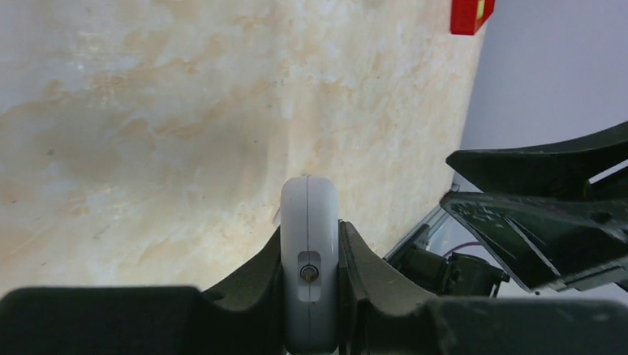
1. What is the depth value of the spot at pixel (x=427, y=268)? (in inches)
21.6 inches
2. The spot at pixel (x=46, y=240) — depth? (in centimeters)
15.0 centimeters
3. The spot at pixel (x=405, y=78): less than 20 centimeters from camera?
no
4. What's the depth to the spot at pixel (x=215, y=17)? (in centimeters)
18.7 centimeters
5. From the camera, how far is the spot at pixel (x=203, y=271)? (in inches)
9.0 inches
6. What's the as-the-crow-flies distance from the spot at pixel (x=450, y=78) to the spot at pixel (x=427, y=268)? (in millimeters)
303 millimeters
